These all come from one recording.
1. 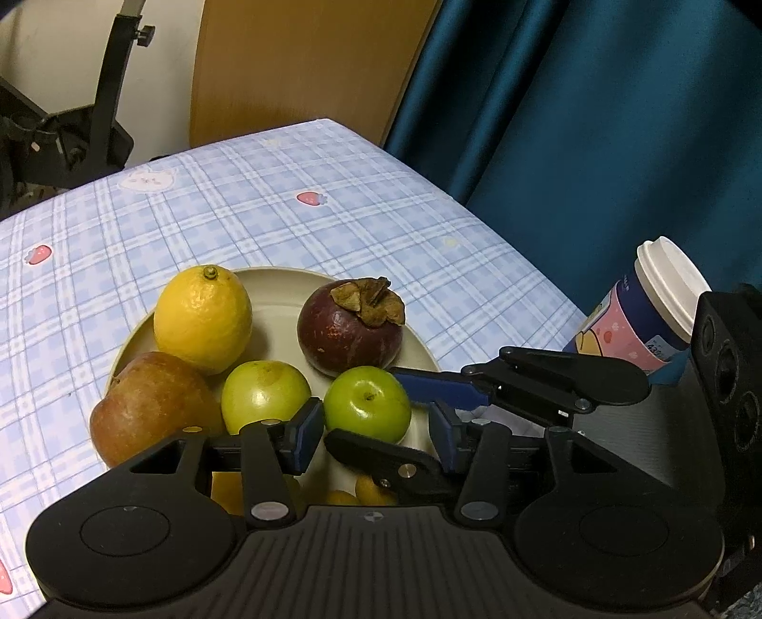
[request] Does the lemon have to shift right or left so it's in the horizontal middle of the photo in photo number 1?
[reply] right
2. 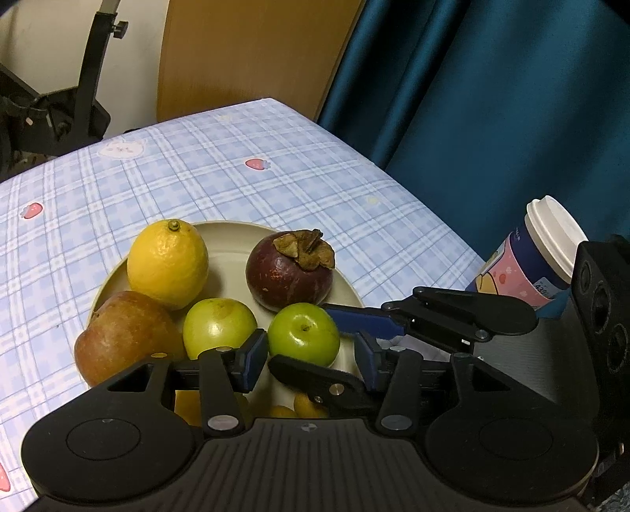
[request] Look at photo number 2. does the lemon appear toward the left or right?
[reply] left
